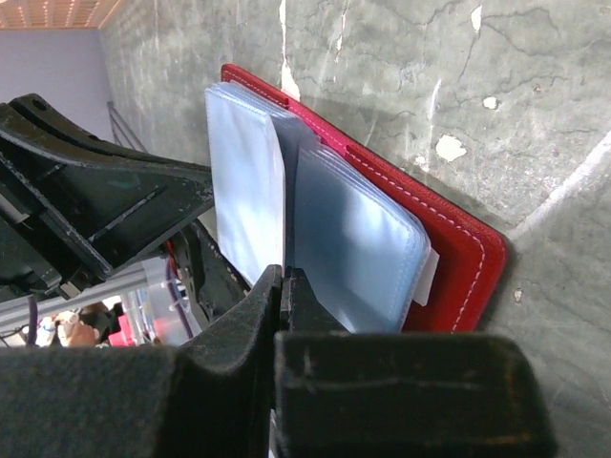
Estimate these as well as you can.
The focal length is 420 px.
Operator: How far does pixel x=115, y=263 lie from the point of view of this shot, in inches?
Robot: Looks like 8.6 in.
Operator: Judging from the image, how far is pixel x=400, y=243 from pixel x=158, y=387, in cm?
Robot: That's roughly 9.2 cm.
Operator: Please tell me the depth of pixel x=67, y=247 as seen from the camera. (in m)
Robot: The depth is 0.218 m.
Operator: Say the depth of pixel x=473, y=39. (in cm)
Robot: The camera is 8.9 cm from pixel x=473, y=39.
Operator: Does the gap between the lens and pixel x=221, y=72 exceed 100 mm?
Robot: Yes
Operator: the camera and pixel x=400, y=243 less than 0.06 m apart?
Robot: No
